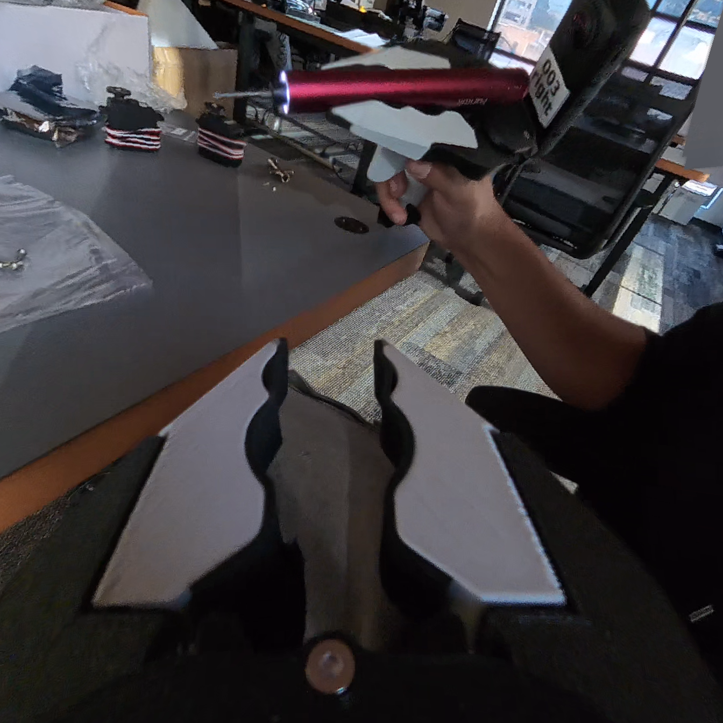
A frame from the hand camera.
Q: how far is it the grey table at 184,233 to the screwdriver at 402,90
Reply in plain English.
A: The direct distance between the grey table at 184,233 and the screwdriver at 402,90 works out to 0.6 feet.
Q: Tell me if the grey table at 184,233 is farther away than the screwdriver at 402,90. Answer yes or no.
A: yes
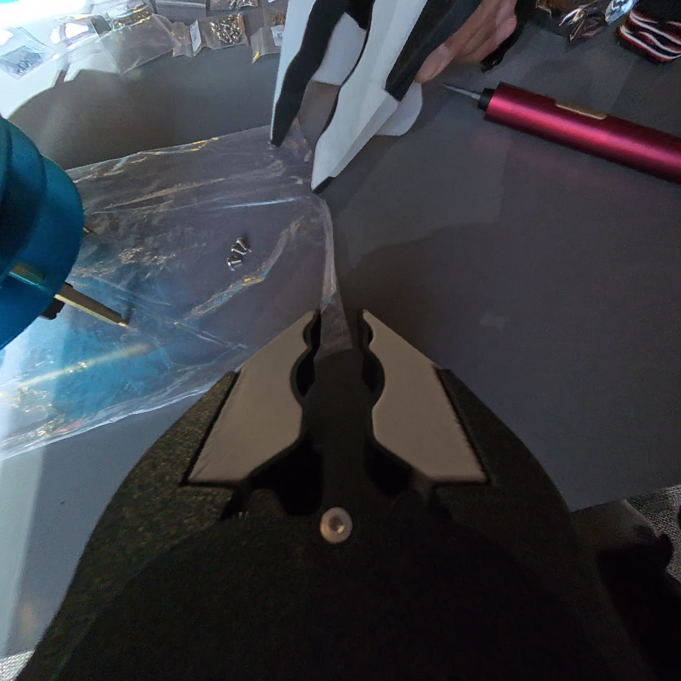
Q: how far is it the point at 625,408 to the plastic bag at 177,236
Reply in plain English.
A: The direct distance between the point at 625,408 and the plastic bag at 177,236 works out to 0.8 feet.
Q: Tell me if the point at 625,408 is farther away than the plastic bag at 177,236. Answer yes or no.
A: no
